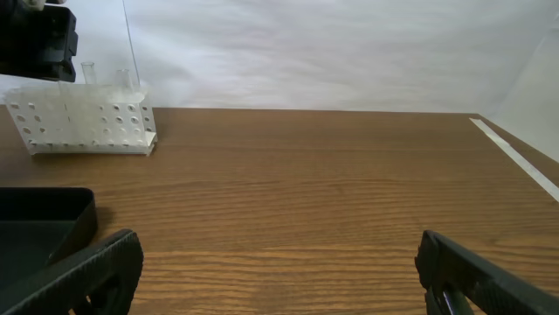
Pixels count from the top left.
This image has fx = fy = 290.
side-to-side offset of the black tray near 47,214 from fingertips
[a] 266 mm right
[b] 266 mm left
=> b
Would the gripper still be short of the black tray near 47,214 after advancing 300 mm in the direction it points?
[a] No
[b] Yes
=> a
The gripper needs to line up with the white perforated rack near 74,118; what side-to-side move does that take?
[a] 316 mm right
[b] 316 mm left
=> b
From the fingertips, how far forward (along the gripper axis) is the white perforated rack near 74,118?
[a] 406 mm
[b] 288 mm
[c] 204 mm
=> b
